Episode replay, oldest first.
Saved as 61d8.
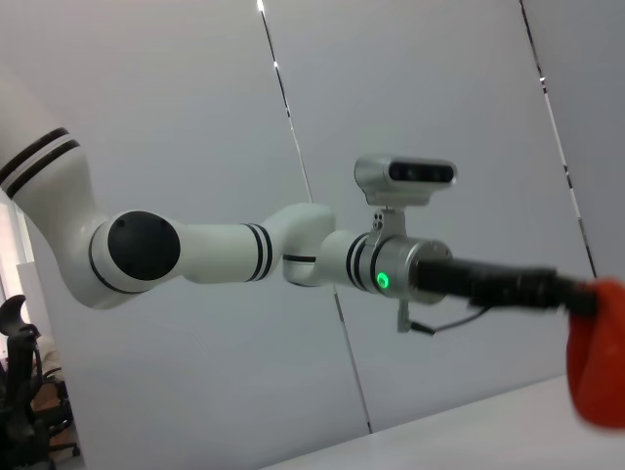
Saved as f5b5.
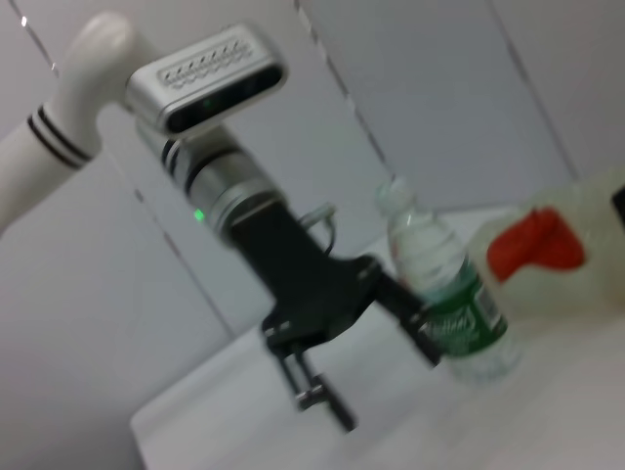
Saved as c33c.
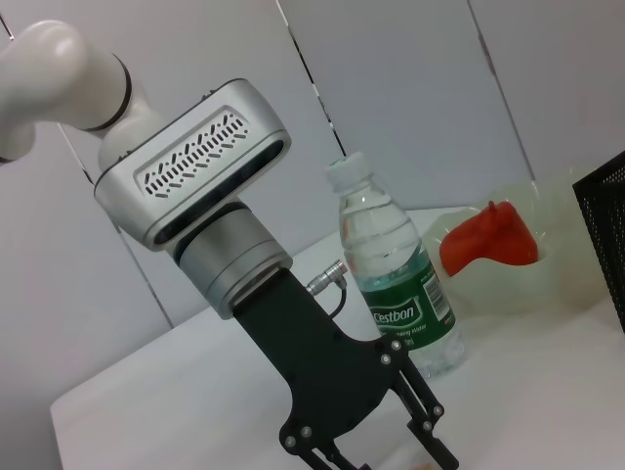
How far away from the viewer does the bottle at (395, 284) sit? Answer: Approximately 437 mm
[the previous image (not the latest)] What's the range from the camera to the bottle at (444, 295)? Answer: Approximately 464 mm
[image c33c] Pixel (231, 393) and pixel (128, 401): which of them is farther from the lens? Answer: Pixel (128, 401)
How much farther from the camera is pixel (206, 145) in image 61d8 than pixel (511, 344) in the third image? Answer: 450 mm
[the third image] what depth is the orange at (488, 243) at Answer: Approximately 538 mm
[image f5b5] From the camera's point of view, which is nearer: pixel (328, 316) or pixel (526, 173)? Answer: Pixel (328, 316)
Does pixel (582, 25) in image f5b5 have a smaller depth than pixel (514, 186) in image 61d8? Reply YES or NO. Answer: YES
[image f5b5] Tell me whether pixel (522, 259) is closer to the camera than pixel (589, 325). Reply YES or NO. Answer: NO
